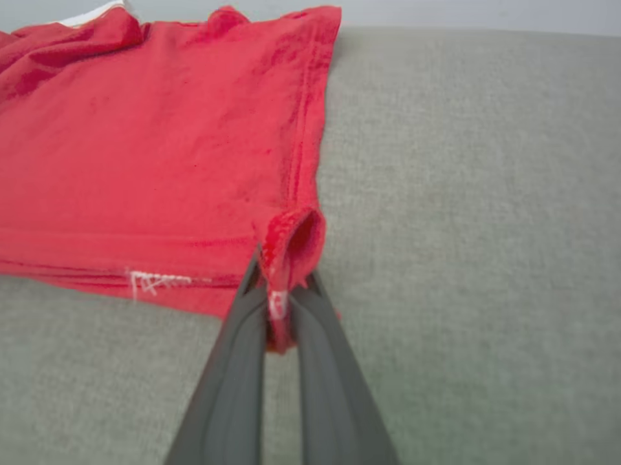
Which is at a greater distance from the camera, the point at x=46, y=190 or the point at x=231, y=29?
point at x=231, y=29
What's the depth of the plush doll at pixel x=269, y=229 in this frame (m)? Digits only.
no plush doll in this image
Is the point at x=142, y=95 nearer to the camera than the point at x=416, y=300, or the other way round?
point at x=416, y=300
